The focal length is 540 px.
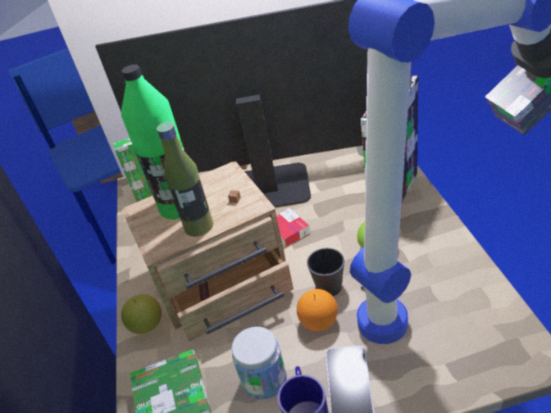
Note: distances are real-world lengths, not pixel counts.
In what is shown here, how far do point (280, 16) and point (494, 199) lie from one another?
163.0cm

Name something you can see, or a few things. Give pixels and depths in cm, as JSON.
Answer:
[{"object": "bottle", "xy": [144, 134], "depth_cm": 95.9}, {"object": "box", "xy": [543, 93], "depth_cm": 93.8}, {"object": "jar", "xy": [258, 362], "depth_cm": 90.0}, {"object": "cup", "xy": [325, 265], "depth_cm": 114.3}]

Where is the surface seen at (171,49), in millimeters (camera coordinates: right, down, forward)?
(-225, -341, 1170)

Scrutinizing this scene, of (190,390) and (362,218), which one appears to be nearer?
(190,390)

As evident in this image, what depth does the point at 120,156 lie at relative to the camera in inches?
54.23

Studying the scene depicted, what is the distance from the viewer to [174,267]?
1014mm

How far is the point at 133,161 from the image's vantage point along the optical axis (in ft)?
4.591

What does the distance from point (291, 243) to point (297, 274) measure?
0.323ft

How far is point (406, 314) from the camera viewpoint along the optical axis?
101.8 cm

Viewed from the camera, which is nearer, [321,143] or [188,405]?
[188,405]

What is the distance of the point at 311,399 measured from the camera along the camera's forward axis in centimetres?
94.1

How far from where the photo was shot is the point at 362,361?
3.234 feet

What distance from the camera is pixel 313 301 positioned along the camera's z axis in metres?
1.025

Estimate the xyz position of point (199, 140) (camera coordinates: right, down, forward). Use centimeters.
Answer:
(-18.6, -16.2, 132.2)

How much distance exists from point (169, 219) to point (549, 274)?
1591mm

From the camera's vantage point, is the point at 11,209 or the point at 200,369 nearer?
the point at 200,369

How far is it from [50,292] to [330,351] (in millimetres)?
966

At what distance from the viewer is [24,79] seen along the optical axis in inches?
88.77
